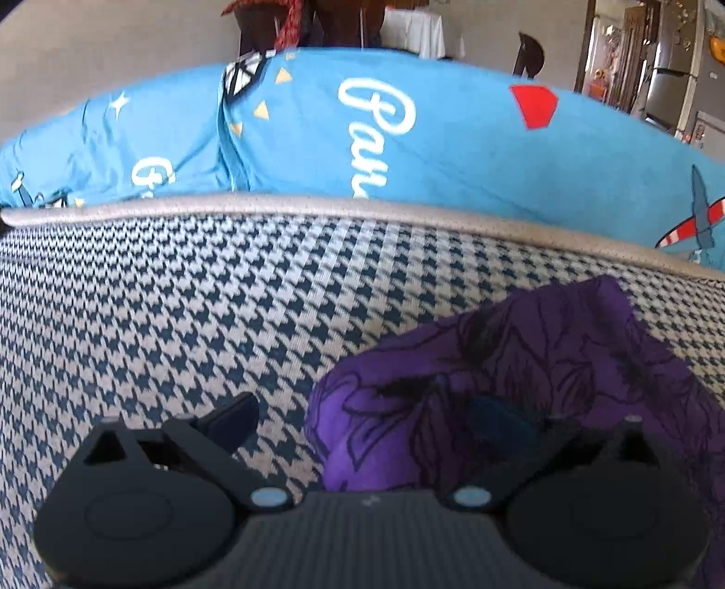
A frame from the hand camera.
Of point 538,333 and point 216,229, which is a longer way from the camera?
Point 216,229.

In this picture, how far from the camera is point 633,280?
11.8 in.

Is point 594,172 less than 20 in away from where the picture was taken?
Yes.

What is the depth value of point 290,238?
12.7 in.

